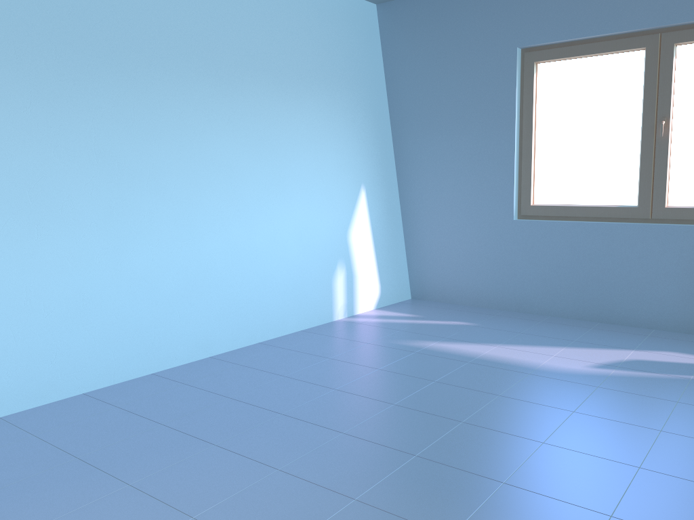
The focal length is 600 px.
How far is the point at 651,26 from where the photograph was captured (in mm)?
3855

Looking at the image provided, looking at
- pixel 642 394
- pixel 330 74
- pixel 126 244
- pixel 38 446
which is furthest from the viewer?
pixel 330 74

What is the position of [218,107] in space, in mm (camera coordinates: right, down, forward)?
(-781, -929, 3654)

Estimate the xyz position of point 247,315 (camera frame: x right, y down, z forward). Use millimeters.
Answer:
(-632, 356, 3828)

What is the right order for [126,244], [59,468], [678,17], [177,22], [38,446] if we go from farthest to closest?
[678,17], [177,22], [126,244], [38,446], [59,468]

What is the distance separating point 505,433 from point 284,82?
276cm

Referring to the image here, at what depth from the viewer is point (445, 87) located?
15.7 feet

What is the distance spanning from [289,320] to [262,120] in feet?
4.43

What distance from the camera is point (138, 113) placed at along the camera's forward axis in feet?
10.5

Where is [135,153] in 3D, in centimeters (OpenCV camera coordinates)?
(-112, -57, 319)

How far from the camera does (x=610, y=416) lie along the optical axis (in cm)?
263

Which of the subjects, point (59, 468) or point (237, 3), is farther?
point (237, 3)

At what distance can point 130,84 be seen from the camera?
10.5 feet

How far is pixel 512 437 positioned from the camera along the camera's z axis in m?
2.45

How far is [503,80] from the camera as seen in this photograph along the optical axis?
449 centimetres

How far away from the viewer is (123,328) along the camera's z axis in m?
3.18

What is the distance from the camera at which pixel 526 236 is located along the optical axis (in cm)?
453

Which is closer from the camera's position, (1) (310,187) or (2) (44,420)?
(2) (44,420)

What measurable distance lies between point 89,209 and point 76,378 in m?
0.85

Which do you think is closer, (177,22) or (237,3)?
(177,22)

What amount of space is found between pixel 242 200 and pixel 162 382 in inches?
48.1

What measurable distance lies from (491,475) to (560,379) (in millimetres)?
1156

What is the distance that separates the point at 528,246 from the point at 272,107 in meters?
2.14
